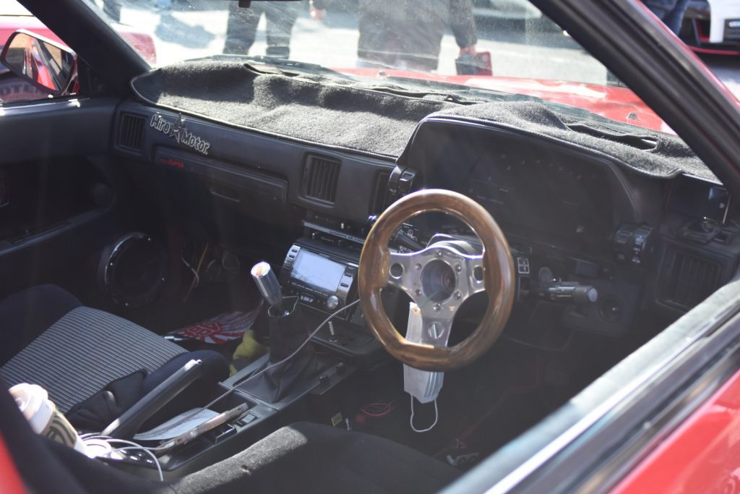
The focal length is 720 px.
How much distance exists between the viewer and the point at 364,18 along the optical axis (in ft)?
10.5

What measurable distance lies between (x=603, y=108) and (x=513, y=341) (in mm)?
1031

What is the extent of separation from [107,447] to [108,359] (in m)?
0.58

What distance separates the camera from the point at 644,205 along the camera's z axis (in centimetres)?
201

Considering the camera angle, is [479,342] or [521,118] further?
[521,118]

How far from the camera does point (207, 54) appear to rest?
352cm

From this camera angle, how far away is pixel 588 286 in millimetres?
1915

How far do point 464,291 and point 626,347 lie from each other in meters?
0.89

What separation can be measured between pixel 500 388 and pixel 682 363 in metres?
1.47

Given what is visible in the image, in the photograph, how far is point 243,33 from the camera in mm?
3547

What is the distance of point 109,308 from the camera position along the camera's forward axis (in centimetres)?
317

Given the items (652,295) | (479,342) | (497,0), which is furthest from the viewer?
(497,0)

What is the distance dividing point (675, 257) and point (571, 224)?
311mm

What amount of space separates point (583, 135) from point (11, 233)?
2.21 m

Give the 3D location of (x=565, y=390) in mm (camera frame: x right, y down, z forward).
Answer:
(689, 504, 2553)

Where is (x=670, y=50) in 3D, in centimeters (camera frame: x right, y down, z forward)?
(56, -36, 134)

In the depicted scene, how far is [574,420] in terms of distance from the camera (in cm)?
108

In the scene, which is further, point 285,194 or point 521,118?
point 285,194

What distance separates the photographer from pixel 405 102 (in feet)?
8.98

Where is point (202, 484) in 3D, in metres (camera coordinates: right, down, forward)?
(-0.35, 0.49, 1.50)

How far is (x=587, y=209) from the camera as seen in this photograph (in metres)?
2.15

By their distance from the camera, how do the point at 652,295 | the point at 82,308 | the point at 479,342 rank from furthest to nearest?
the point at 82,308 > the point at 652,295 > the point at 479,342

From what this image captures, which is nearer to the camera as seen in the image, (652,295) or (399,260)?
(399,260)
